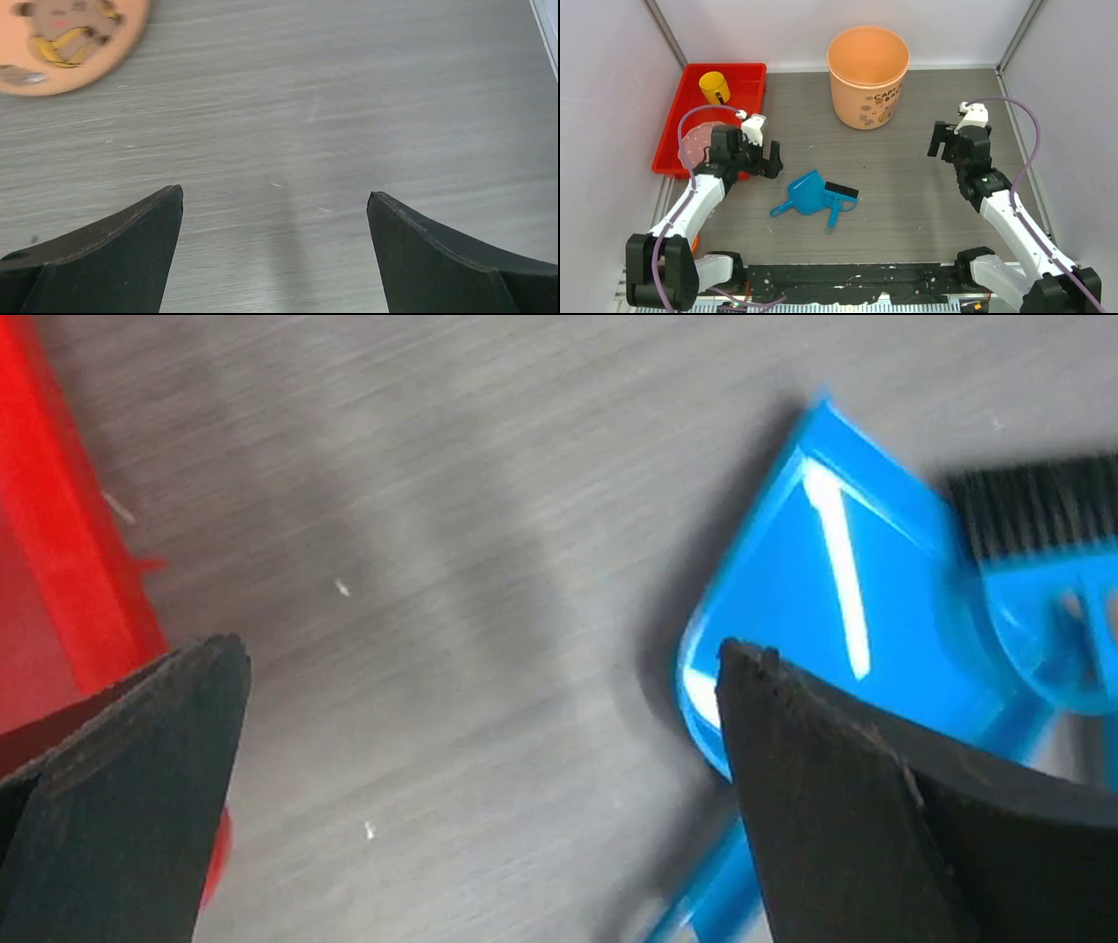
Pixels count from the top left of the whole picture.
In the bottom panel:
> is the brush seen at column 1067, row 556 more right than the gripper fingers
yep
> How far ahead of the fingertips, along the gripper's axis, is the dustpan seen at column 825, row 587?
7.5 cm ahead.
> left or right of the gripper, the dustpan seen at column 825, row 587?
That's right.
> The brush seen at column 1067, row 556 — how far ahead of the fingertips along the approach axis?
It's 8.1 cm.
